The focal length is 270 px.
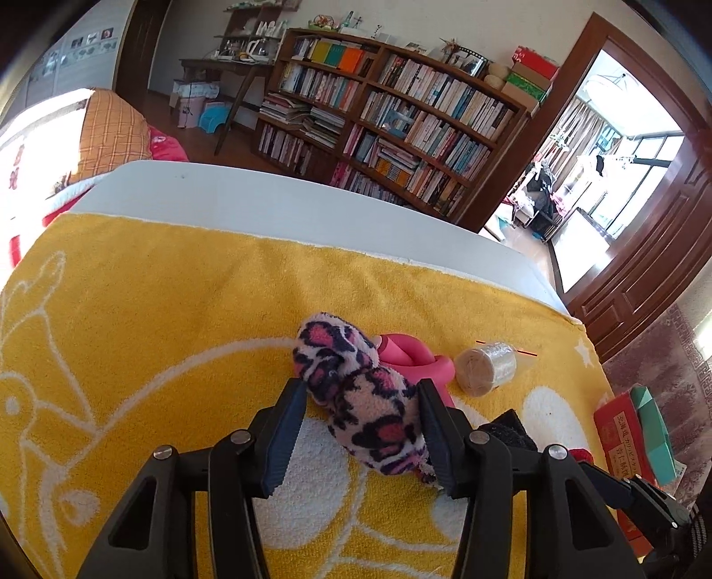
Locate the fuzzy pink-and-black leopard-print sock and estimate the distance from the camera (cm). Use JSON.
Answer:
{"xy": [356, 392], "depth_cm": 10.3}

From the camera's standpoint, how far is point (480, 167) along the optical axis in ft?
3.70

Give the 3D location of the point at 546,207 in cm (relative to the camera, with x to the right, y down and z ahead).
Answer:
(293.9, -163.2, 333.3)

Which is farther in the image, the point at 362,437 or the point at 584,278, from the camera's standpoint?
the point at 584,278

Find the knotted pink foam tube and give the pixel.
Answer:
(414, 361)

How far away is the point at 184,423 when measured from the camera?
0.11 meters

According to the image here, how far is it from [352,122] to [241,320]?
5.141ft

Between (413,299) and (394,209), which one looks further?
(394,209)

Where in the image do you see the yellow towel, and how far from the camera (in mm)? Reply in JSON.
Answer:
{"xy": [178, 311], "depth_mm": 152}

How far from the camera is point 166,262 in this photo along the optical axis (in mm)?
171

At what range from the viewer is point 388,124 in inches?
48.63

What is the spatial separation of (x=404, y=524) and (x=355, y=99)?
170.6cm

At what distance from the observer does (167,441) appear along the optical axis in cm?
10.2

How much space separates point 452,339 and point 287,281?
14.9 centimetres

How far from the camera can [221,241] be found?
0.681 feet

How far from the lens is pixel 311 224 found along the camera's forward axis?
0.900 ft

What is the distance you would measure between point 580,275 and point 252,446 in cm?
349.5

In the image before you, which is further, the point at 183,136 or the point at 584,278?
the point at 183,136

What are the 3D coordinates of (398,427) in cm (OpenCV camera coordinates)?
(1.5, 4.5, 9.8)

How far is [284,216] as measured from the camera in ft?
0.88
